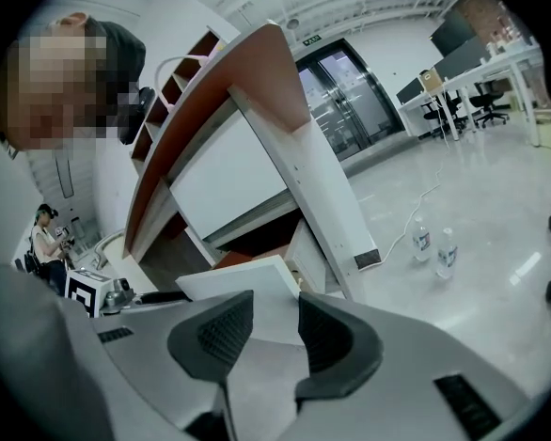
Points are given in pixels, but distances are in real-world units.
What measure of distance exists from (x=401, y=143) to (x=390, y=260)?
3.12m

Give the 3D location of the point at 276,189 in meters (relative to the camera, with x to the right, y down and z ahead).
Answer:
(0.002, -0.039, 0.176)

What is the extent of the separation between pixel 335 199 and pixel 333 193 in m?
0.03

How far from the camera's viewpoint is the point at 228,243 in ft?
0.97

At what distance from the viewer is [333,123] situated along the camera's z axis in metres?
2.56

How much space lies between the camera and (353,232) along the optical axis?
0.58 metres

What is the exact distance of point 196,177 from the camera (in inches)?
8.10

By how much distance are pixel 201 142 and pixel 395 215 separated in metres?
1.15

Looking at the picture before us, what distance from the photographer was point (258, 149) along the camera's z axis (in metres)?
0.16

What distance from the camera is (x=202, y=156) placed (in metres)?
0.19

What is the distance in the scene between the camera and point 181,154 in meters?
0.21

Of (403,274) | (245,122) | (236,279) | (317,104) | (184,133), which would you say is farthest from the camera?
(317,104)

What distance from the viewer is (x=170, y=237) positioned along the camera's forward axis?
0.73 meters

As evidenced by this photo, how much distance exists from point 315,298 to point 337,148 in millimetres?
3407

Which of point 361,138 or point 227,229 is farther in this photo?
point 361,138

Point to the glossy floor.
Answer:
(467, 222)

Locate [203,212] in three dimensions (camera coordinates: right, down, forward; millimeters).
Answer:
(-125, -13, 231)

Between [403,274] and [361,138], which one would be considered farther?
[361,138]
